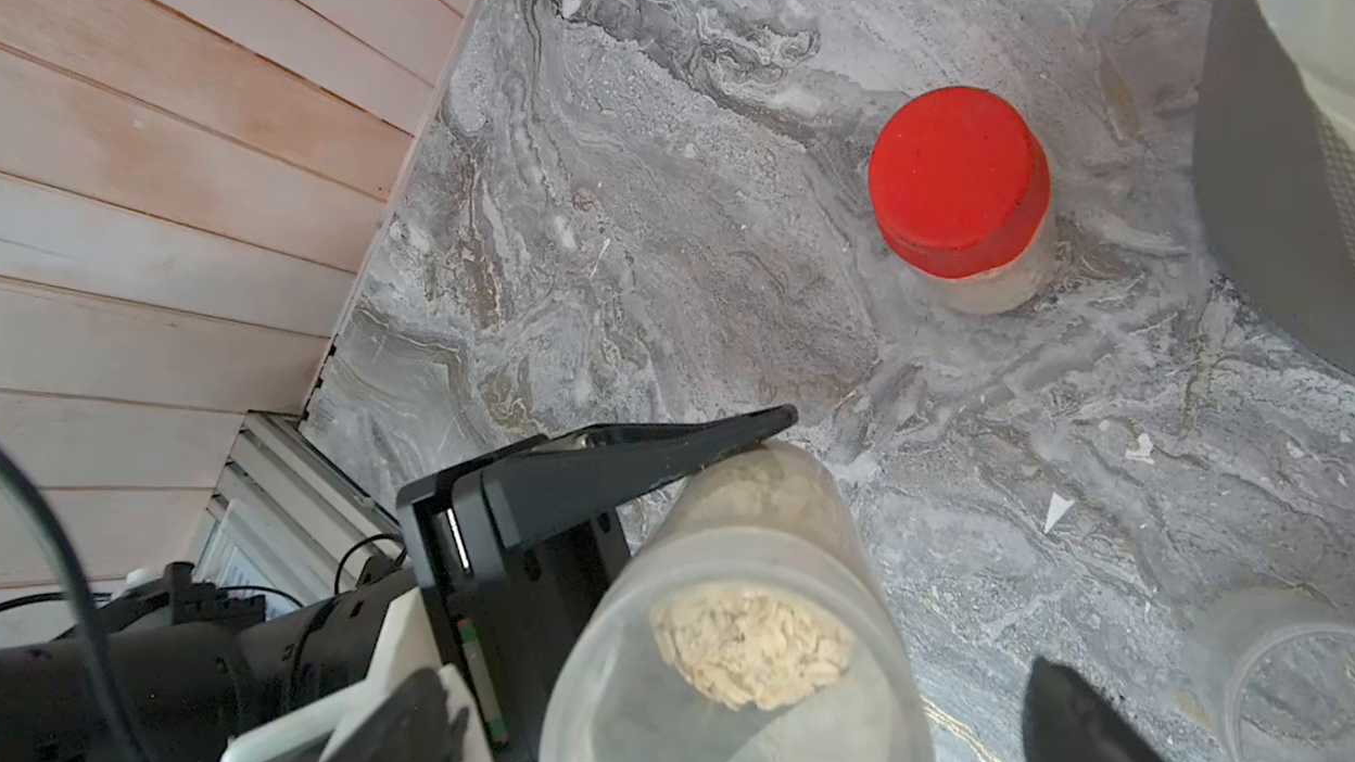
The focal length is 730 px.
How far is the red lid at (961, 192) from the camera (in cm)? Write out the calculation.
Physical size ≈ 7.0 cm
Opposite edges: (929, 94), (988, 271)
Size in pixels = √((988 − 929)² + (271 − 94)²) = 187 px
Distance from the camera = focal length × physical size ÷ size in pixels = 730 × 7.0 ÷ 187 = 27.3 cm
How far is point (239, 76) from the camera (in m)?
0.569
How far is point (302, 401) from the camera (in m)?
0.701
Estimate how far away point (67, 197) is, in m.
0.511
